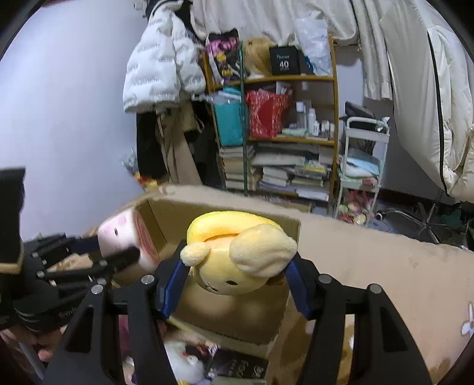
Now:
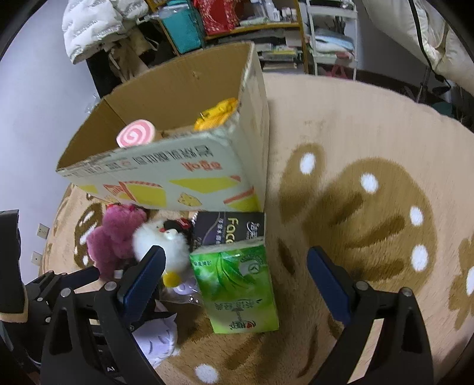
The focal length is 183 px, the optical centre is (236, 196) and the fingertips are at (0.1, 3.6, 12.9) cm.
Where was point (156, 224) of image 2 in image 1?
[179, 345]
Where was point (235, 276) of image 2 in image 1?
out of view
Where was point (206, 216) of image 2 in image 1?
[223, 354]
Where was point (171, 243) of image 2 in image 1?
[193, 367]
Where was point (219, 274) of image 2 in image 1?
out of view
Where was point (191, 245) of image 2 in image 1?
[207, 370]
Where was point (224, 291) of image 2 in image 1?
out of view
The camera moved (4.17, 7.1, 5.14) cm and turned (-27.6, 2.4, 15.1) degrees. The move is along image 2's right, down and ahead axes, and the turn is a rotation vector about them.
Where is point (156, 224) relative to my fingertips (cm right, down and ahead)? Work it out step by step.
Same point in image 1: (179, 345)
Lens distortion: too large to triangulate
Depth by eye ≈ 16.5 cm
Right of the camera ≈ -7.7 cm
Down from the camera ≈ 2.7 cm
From the fingertips = (right, down, depth) − fingertips = (-7.7, 2.7, 16.5) − (0.1, 3.6, 12.9) = (-7.8, -0.9, 3.6) cm
Is that point where the fingertips would close? no
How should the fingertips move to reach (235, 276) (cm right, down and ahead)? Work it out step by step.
Same point in image 1: out of view, so can't triangulate
Depth by eye ≈ 11.2 cm
Right of the camera ≈ -0.1 cm
Down from the camera ≈ 5.3 cm
From the fingertips = (right, down, depth) − fingertips = (-0.1, 5.3, 11.2) − (0.1, 3.6, 12.9) = (-0.2, 1.7, -1.7) cm
Is that point where the fingertips would close? maybe
